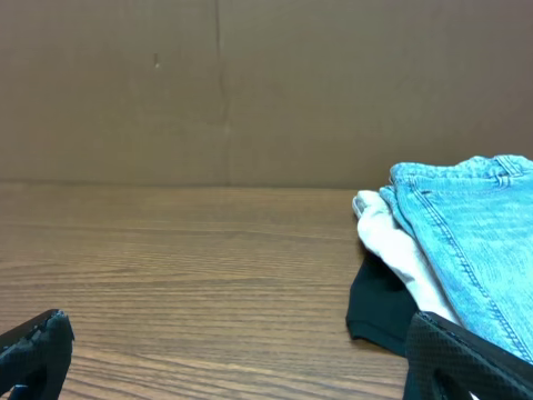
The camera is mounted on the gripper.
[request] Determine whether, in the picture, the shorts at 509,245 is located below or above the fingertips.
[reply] above
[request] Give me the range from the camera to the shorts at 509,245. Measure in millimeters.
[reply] around 320 mm
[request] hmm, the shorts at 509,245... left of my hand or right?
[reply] right
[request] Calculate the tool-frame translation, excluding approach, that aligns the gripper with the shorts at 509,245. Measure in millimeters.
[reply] 241 mm to the right, 100 mm down
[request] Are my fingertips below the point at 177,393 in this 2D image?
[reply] no
